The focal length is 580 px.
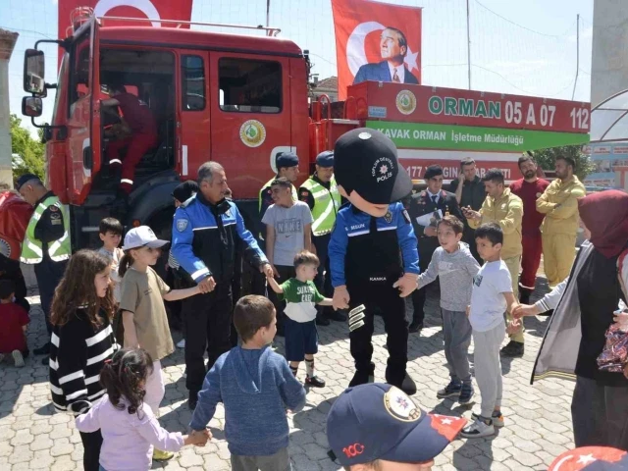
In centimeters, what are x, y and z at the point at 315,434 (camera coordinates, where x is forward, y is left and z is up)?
(388, -1, -133)

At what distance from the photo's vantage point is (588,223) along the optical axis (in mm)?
2929

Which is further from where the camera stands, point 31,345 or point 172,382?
point 31,345

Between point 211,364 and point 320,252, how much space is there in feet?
7.36

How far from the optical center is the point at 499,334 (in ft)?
12.4

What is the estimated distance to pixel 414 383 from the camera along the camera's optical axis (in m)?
4.58

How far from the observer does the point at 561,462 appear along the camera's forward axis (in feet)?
4.35

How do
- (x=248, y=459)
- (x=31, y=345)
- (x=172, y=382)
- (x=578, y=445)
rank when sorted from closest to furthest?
(x=248, y=459)
(x=578, y=445)
(x=172, y=382)
(x=31, y=345)

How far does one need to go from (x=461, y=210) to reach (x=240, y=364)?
428 cm

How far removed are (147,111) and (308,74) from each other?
1.72 m

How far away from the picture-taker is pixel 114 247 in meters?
4.71

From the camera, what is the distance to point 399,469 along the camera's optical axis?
1.37 meters

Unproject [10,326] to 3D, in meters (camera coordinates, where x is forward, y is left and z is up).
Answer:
(5.33, 2.79, -0.83)

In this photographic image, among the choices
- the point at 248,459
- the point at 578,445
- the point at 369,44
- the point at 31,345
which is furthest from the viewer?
the point at 369,44

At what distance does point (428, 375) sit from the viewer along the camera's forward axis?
494 cm

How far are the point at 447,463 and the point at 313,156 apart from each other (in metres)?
4.03

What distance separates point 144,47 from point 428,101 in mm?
3307

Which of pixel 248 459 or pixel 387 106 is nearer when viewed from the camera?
pixel 248 459

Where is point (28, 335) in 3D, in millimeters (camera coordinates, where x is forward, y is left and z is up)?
(6269, 3081, -1077)

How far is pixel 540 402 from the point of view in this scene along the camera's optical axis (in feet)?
14.5

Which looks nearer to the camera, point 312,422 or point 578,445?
point 578,445

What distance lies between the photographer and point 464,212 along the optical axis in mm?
5893

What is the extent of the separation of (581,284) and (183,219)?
8.28ft
